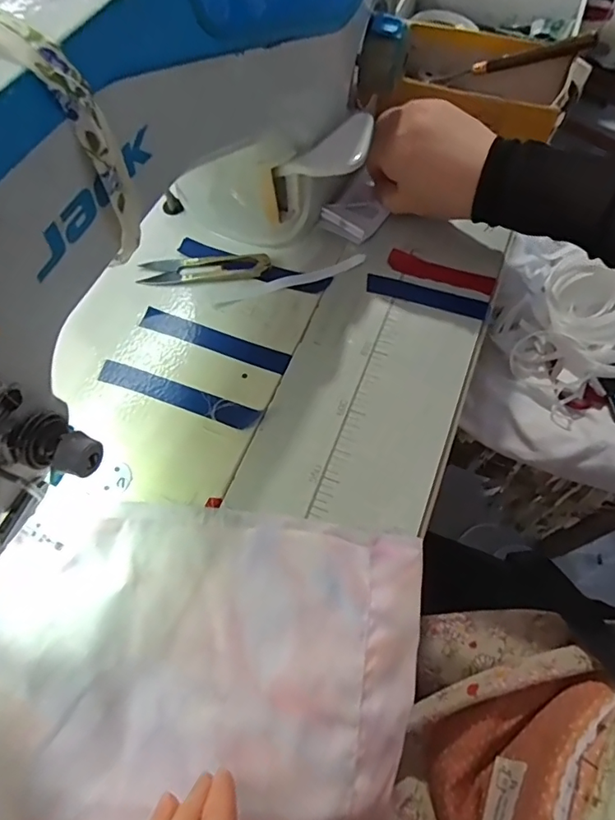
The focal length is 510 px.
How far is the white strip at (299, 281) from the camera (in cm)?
38.6
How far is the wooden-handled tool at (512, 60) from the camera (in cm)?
42.6
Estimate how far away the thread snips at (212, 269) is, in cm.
39.3
